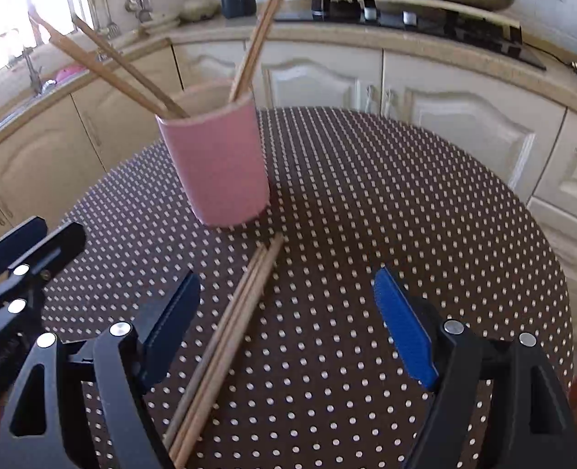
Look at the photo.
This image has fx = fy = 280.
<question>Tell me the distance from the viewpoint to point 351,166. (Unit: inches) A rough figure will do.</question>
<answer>Somewhere near 12 in.</answer>
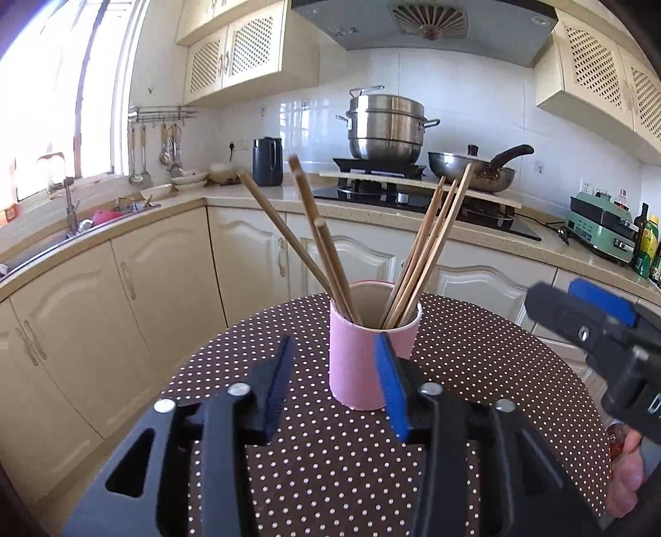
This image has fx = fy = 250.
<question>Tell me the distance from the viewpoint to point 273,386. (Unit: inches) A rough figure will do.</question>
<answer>Somewhere near 3 in.</answer>
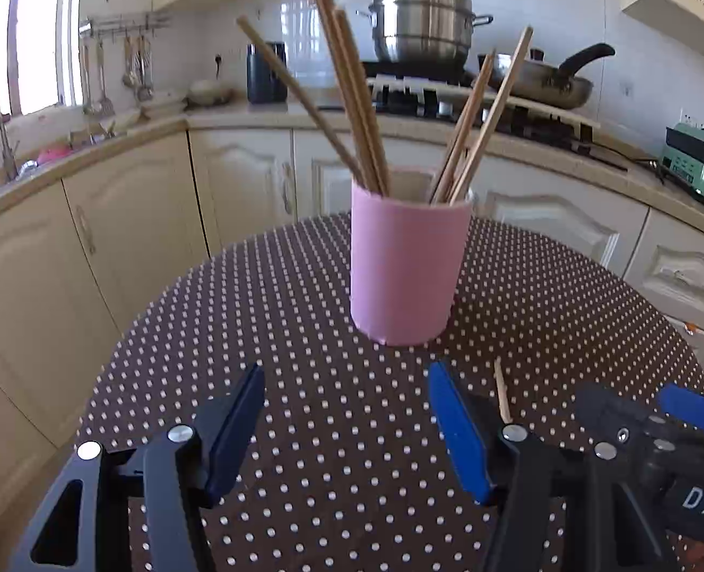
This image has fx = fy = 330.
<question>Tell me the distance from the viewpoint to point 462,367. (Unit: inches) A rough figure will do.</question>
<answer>Somewhere near 9 in.</answer>
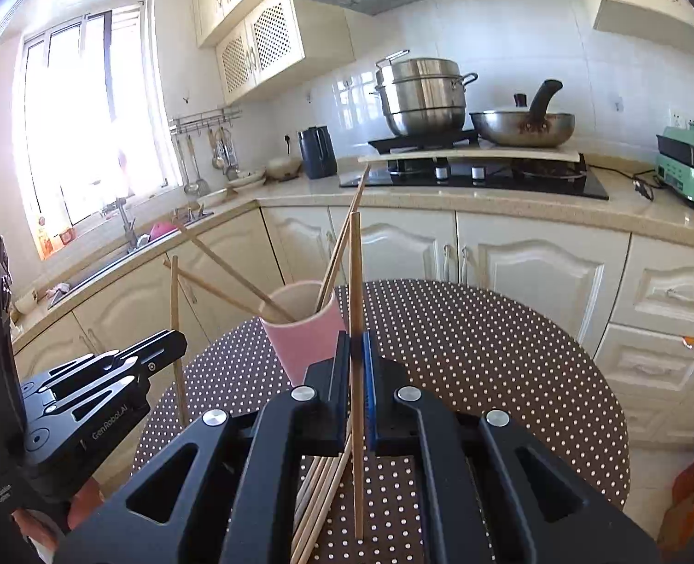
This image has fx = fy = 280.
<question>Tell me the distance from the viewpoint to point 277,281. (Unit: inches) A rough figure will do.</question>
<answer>Somewhere near 49 in.</answer>
